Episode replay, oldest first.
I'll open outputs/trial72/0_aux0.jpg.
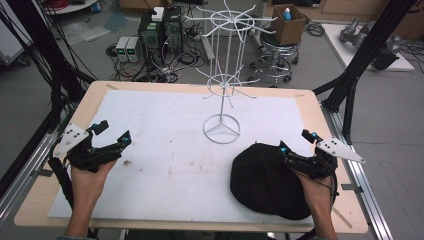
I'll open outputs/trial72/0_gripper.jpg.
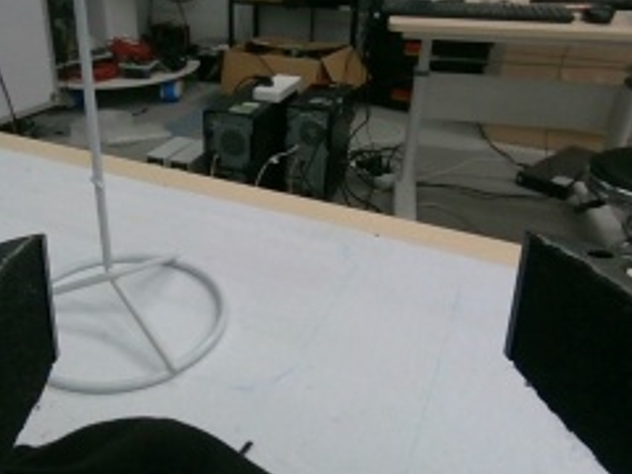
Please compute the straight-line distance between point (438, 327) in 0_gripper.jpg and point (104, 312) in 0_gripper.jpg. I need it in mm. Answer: 210 mm.
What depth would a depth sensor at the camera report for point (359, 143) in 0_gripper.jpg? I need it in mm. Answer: 2461 mm.
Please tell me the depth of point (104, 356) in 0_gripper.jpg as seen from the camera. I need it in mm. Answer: 316 mm.
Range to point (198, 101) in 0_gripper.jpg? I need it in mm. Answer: 3028 mm.
